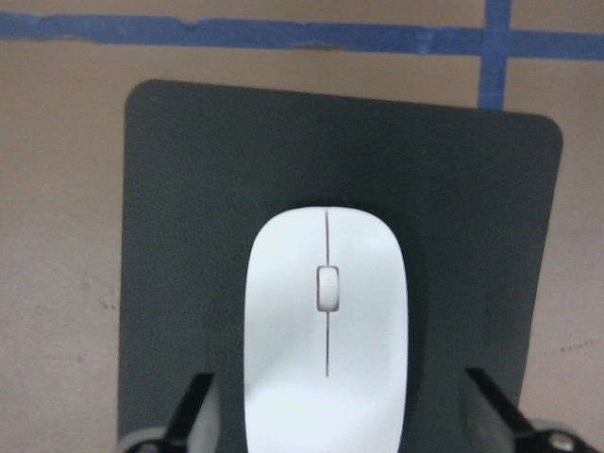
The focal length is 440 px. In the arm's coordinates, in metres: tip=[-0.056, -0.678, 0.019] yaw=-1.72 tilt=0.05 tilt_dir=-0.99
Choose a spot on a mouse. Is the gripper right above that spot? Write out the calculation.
Mouse: at (326, 321)
Where the gripper would land: (336, 384)
Error right in the image ≈ -0.003 m
Error up in the image ≈ 0.026 m
Image right, in the arm's axes = (cos(yaw), sin(yaw)) = (cos(-1.72), sin(-1.72)) = (-0.149, -0.989)
Image up, in the arm's axes = (-sin(yaw), cos(yaw)) = (0.989, -0.149)
Move = error right × image right + error up × image up = -0.003 × (-0.149, -0.989) + 0.026 × (0.989, -0.149) = (0.026, -0.001) m
New position = tip + move = (-0.056, -0.678) + (0.026, -0.001) = (-0.030, -0.679) m
Distance to move = √(0.026² + (-0.001)²) = 0.026 m
Lined up (within 0.02 m)? 0.026 ≥ 0.02, so no
